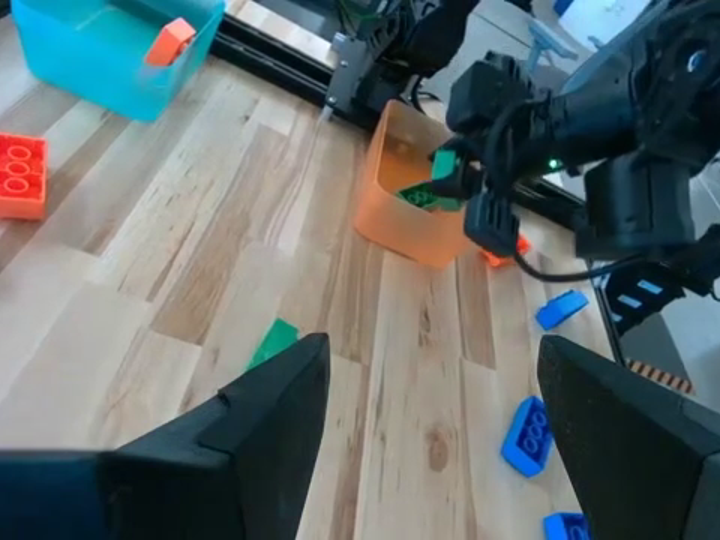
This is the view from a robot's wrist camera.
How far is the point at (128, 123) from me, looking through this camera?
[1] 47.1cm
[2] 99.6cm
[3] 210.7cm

1

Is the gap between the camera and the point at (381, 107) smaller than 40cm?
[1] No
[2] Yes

1

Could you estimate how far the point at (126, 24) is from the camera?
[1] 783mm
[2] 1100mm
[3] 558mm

3

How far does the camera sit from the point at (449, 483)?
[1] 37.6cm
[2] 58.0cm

1

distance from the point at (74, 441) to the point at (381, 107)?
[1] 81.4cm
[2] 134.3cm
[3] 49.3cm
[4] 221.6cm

3

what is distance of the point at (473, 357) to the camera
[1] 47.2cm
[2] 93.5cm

1

